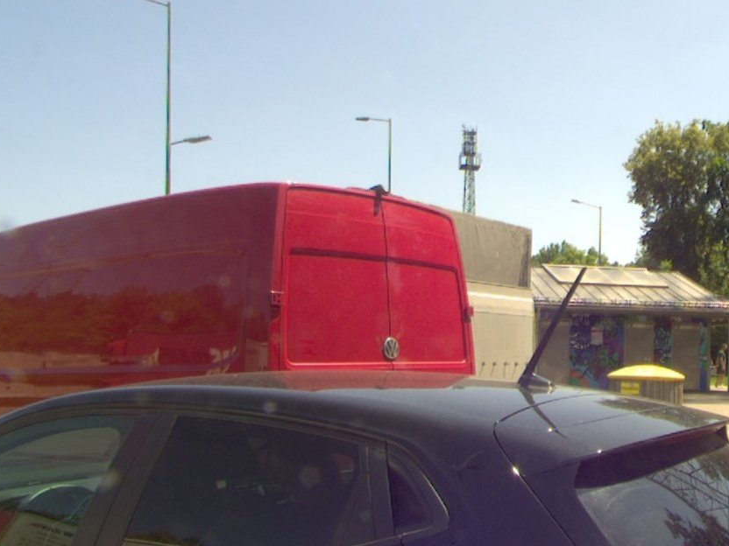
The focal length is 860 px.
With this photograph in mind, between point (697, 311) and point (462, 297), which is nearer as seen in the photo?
point (462, 297)

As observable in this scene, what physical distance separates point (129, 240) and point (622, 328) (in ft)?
81.2

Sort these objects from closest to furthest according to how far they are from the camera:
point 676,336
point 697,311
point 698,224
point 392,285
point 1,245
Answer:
point 392,285, point 1,245, point 697,311, point 676,336, point 698,224

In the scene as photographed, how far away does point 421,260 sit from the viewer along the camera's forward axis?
5.89m

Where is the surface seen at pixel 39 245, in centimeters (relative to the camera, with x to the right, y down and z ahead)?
(-243, -18, 725)

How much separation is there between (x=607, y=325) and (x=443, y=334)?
78.7 feet

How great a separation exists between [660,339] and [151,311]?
25512 millimetres

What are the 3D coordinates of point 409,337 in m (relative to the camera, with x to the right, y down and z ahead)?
(0.30, 0.41, 5.72)

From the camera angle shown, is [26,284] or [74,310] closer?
[74,310]

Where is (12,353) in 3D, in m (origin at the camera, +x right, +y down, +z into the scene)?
(-2.66, 0.62, 7.29)

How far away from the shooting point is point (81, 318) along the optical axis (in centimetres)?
657

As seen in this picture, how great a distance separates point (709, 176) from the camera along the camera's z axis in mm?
58979

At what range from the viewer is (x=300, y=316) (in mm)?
5184

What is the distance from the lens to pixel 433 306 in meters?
5.92

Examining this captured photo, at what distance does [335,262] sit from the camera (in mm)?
5401

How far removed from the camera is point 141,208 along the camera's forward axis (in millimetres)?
6220

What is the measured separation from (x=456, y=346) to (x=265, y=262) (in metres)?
1.58

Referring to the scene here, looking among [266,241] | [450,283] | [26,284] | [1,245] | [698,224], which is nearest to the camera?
[266,241]

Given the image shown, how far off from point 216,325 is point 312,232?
79 cm

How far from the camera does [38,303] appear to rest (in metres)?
7.11

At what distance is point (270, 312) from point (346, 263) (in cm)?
63

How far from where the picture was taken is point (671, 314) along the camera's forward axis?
27202 mm
